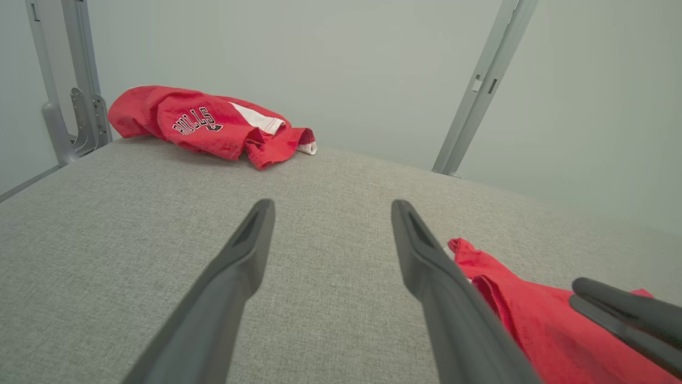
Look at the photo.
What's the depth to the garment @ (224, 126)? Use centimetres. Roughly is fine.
37 centimetres
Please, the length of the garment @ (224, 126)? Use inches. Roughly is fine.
11 inches
